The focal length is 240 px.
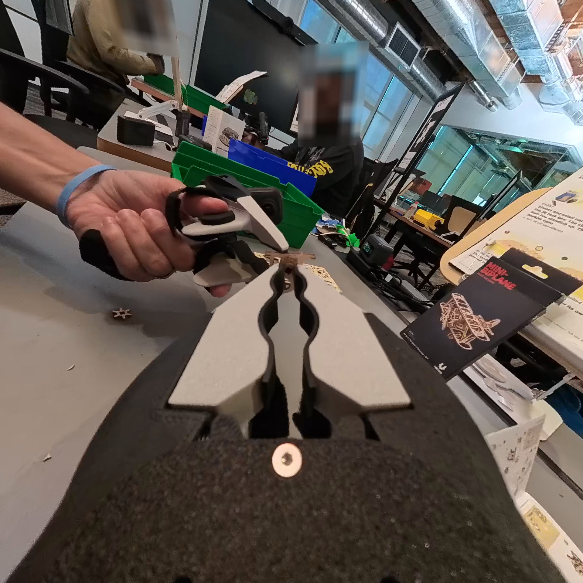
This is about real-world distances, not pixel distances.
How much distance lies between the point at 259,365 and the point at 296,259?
0.308 feet

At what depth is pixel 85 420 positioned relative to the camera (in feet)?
0.52

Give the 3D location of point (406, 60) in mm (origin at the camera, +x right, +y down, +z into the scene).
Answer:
(1947, -3911, 4143)

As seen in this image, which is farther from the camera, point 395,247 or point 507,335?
point 395,247

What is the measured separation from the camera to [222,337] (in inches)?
3.33

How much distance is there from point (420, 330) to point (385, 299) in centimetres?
16.5

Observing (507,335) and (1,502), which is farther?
(507,335)

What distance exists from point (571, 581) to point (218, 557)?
347 millimetres

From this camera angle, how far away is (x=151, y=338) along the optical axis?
229mm

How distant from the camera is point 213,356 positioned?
7.7cm

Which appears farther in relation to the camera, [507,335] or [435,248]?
[435,248]

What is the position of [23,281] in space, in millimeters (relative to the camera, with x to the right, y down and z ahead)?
(-243, -9, 221)

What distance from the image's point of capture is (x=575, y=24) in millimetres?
2756

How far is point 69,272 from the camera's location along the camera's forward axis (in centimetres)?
25.1

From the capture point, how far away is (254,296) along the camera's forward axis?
105 millimetres

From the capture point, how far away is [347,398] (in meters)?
0.07

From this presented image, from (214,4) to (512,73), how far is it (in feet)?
13.99

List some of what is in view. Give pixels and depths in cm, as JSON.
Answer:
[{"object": "small wooden gear", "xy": [121, 313], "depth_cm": 23.3}, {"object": "black kit card", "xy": [473, 318], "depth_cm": 35.5}, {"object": "blue bin", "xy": [271, 164], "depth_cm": 81.1}, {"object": "grey table", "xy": [63, 363], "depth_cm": 18.1}]
